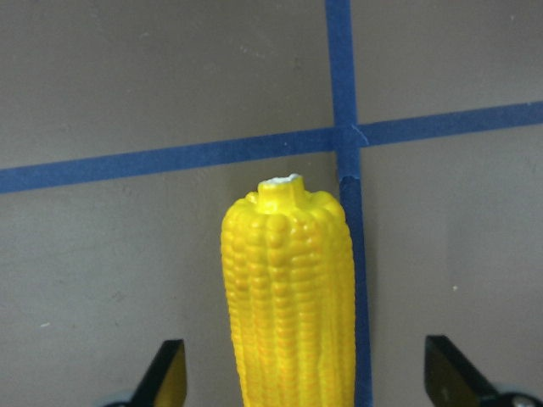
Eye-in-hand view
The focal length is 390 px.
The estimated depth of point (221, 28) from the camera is 6 inches.
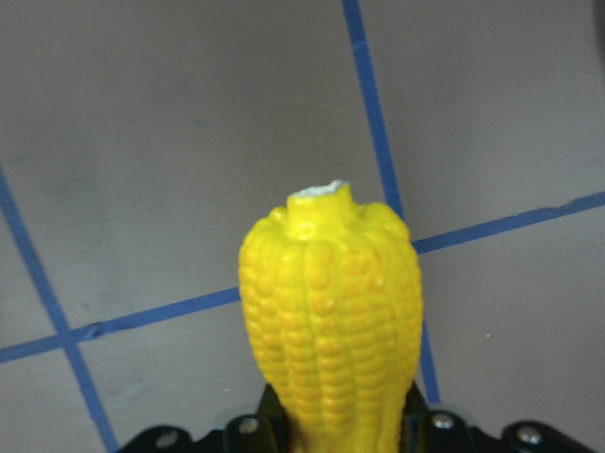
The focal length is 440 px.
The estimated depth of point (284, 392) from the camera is 5 inches.
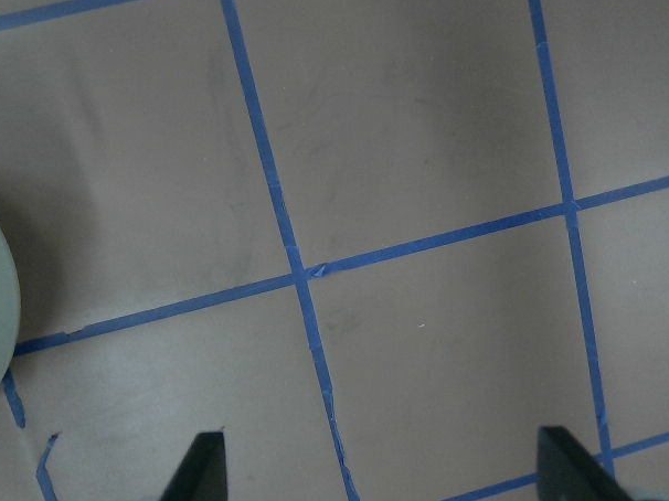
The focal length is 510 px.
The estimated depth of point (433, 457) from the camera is 18 inches.
